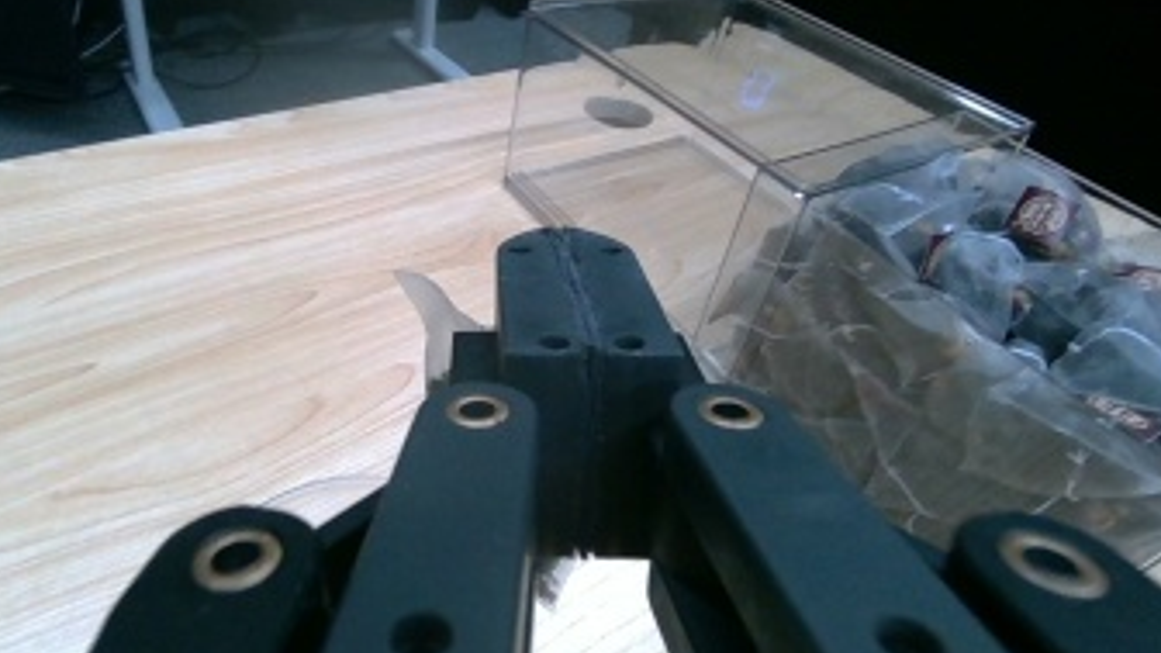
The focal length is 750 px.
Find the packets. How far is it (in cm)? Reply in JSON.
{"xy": [996, 302], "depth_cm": 26.1}
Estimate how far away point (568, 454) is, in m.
0.08
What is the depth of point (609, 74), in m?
0.34
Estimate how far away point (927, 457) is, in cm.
26.1
